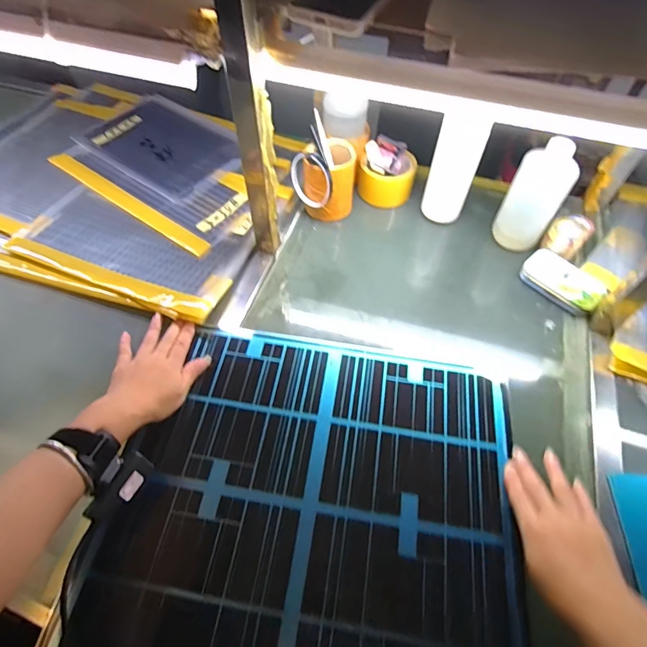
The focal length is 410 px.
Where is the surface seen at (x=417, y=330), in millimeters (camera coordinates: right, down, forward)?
(135, 10, 583)

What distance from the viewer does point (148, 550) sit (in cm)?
41.8

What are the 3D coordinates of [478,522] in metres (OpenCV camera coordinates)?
(0.169, 0.217, 0.443)

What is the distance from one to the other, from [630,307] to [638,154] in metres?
0.270

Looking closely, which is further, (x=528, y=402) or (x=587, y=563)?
(x=528, y=402)

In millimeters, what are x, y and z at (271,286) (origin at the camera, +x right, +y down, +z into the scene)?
(-79, -57, 621)

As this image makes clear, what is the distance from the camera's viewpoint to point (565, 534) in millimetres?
380

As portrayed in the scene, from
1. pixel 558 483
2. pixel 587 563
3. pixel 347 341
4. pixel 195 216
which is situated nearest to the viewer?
pixel 587 563

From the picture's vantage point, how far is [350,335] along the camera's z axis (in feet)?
1.875

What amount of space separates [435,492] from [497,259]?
406mm

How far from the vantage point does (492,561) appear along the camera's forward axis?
422 millimetres

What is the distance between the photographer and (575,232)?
0.614 m

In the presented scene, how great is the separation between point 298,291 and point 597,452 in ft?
1.440

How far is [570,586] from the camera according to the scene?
1.136 feet

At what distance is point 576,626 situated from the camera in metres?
0.328

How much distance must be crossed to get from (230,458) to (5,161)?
68.7cm

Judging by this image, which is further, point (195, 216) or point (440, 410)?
point (195, 216)

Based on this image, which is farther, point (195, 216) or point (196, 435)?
point (195, 216)

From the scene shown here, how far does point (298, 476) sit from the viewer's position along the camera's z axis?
1.518 feet

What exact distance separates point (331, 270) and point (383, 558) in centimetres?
39.8

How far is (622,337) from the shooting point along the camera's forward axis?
550mm

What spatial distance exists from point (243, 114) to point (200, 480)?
1.368 ft

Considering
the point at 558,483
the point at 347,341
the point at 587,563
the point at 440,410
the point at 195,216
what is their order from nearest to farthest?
the point at 587,563 → the point at 558,483 → the point at 440,410 → the point at 347,341 → the point at 195,216
